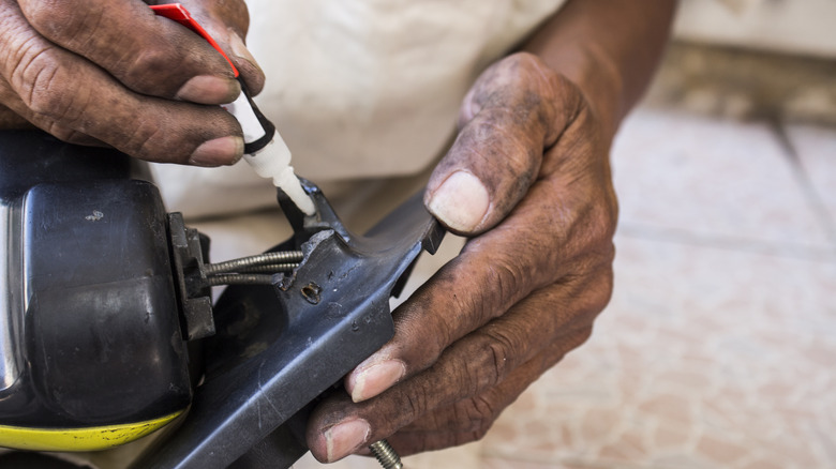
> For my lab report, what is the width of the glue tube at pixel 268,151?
about 15 mm
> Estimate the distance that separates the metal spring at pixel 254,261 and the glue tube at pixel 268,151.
about 40 mm
